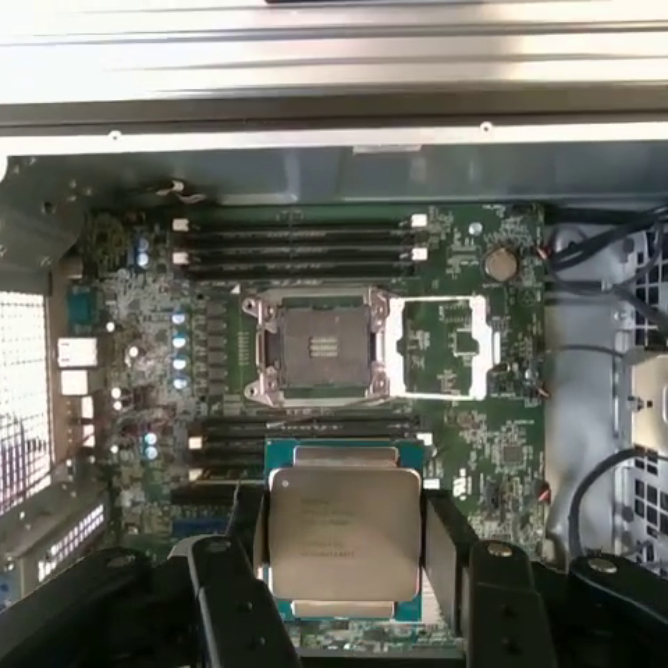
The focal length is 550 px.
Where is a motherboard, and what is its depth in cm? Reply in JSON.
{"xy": [252, 326], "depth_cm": 35.7}
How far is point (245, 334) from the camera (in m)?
0.357
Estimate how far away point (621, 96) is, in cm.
20.2
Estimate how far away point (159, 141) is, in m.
0.205
